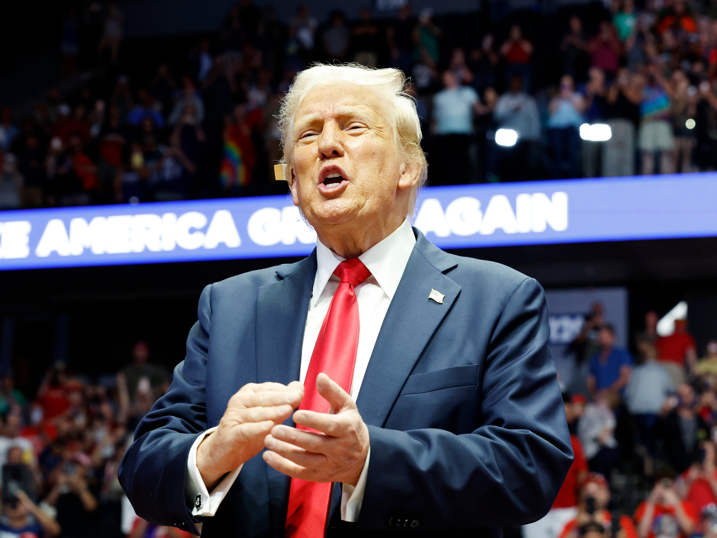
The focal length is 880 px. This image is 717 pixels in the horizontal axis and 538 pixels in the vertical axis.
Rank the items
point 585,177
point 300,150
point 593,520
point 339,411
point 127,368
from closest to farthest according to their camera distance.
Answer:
point 339,411 → point 300,150 → point 593,520 → point 585,177 → point 127,368

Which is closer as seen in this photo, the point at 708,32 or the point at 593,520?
the point at 593,520

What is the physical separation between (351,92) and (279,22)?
1325 centimetres

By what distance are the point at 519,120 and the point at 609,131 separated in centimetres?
97

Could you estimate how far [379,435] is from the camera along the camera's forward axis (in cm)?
130

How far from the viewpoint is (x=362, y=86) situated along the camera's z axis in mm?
1693

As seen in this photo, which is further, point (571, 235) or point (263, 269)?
point (571, 235)

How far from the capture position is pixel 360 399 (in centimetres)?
144

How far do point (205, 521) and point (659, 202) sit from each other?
7391 mm

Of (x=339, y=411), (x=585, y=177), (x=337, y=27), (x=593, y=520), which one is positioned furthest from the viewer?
(x=337, y=27)

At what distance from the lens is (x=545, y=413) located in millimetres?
1440

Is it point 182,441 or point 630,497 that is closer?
point 182,441

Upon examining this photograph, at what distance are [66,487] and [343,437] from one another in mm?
7990

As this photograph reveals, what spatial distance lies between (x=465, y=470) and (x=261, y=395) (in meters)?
0.32

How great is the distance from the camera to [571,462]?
146 cm

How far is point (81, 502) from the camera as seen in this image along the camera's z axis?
8344 millimetres

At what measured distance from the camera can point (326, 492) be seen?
56.3 inches

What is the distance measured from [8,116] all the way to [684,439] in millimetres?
9549

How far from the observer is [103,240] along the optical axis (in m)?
9.47

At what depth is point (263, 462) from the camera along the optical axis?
149 centimetres

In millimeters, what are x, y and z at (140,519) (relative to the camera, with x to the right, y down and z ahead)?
(-1994, 2287, 8061)

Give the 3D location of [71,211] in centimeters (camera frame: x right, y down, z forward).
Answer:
(-312, -62, 961)

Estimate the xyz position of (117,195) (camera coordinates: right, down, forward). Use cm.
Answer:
(-262, -79, 957)
